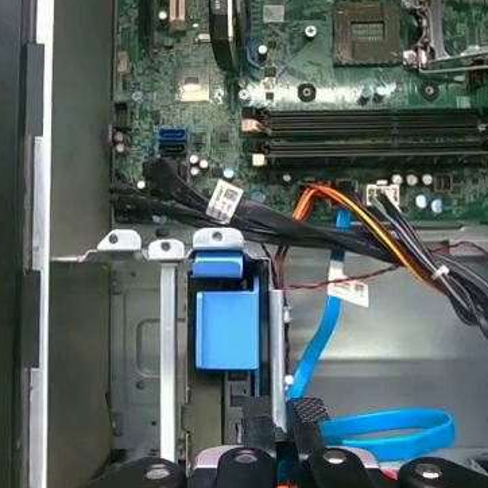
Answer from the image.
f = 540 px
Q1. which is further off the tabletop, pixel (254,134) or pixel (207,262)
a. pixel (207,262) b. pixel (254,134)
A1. a

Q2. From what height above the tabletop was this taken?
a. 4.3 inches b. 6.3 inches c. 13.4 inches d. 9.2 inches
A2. c

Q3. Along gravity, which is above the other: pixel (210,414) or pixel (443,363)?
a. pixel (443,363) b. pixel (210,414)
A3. b

